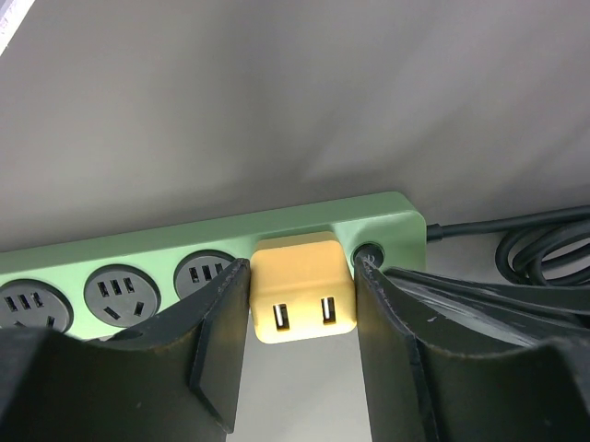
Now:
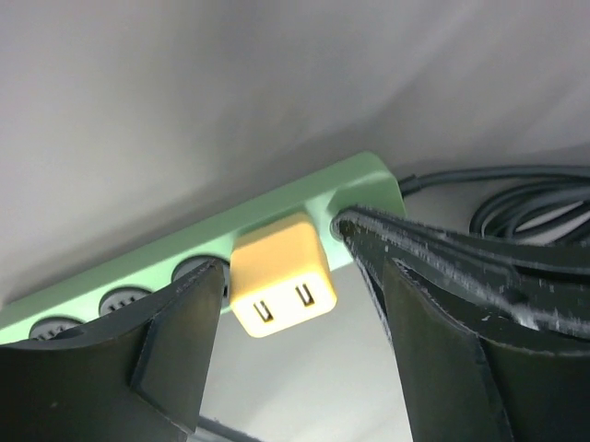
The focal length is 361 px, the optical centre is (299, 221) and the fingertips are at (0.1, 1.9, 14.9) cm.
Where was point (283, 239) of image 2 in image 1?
[310, 252]
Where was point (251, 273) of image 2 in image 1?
[274, 276]
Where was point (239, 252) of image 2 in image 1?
[260, 255]
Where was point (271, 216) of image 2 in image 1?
[296, 229]
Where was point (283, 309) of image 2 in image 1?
[301, 320]
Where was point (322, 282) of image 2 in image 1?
[348, 300]
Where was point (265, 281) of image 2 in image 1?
[289, 286]
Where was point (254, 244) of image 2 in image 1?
[278, 251]
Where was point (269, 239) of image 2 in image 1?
[295, 249]
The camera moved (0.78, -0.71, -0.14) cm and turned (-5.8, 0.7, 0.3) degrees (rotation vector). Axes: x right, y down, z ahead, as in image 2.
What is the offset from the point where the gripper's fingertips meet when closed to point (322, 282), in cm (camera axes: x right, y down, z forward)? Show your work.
Match in image 1: (348, 300)
Lens distortion: small
With the camera's turn undone = (348, 300) rotated by (5.8, -0.7, -0.3) degrees = (343, 262)
Shift in x = 343 − 322 = 21 px
Pixels from centre = 343 − 299 = 44 px
Depth = (focal length × move right − pixels from centre × move ahead) ÷ shift = (361 × 0.78 − 44 × (-0.14)) ÷ 21 = (281.58 − (-6.16)) ÷ 21 = 287.74 ÷ 21 = 13.7 cm
Right of the camera = (x − centre x) × depth ÷ focal length = (322 − 299) × 13.7 ÷ 361 = 0.9 cm
Down from the camera = (y − centre y) × depth ÷ focal length = (282 − 221) × 13.7 ÷ 361 = 2.3 cm
Offset = (right, down, depth) − fingertips = (0.9, 2.3, 13.7) − (0.1, 1.9, 14.9) = (0.8, 0.4, -1.2) cm
If I closed now, would that point be between the fingertips? yes
